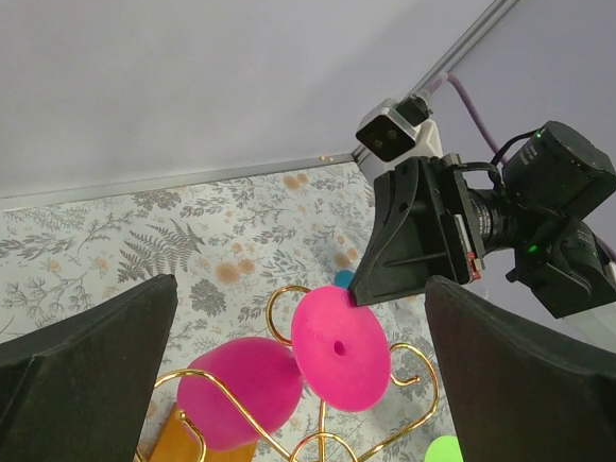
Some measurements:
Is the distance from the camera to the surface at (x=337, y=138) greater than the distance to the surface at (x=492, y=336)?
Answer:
yes
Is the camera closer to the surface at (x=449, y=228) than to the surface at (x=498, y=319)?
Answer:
no
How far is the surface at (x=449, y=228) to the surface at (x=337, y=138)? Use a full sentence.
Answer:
Taking depth into account, the surface at (x=449, y=228) and the surface at (x=337, y=138) are 73.9 cm apart.
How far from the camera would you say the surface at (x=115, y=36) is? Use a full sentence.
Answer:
The distance between the camera and the surface at (x=115, y=36) comes out to 44.8 cm.
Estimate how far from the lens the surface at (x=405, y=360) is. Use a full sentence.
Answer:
The surface at (x=405, y=360) has a depth from the camera of 80.2 cm.
